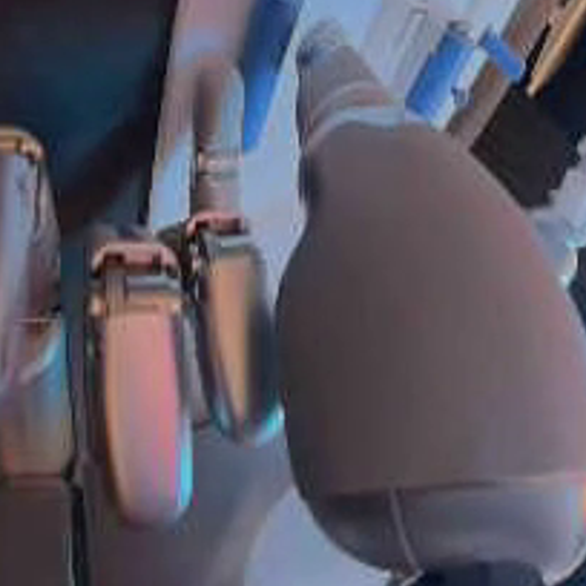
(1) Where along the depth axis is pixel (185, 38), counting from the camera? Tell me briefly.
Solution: Approximately 9.8cm.
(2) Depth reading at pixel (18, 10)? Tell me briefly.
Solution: About 6.1cm.
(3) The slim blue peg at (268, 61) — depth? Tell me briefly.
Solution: About 11.7cm from the camera.
